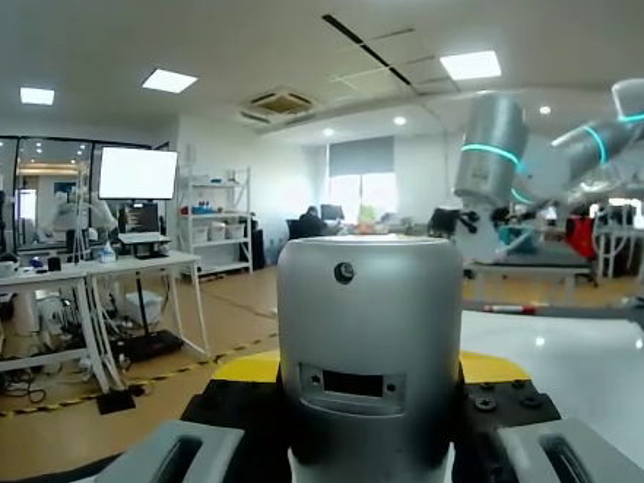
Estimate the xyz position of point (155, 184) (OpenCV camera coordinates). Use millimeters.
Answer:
(-1236, -385, 2008)

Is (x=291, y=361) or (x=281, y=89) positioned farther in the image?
(x=281, y=89)

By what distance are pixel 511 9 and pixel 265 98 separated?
10.843 feet

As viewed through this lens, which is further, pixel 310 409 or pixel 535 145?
pixel 535 145

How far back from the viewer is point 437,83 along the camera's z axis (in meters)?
3.305

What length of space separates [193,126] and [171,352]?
3.781 meters

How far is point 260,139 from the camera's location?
5415 millimetres

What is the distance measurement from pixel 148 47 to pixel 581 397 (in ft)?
11.762

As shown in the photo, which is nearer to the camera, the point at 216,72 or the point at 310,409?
the point at 310,409

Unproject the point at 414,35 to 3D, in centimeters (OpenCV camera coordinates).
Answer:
(76.6, -187.8, 226.9)

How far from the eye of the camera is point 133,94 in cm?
328.5

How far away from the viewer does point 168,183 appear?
6.844 ft

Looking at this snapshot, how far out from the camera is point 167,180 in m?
2.073

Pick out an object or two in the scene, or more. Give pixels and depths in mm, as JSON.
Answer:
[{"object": "probe", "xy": [371, 416], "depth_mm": 72}]

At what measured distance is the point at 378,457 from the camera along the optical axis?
2.80 inches

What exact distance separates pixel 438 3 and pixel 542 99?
2.348m

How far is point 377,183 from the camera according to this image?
17.493 feet

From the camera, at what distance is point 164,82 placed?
3038mm
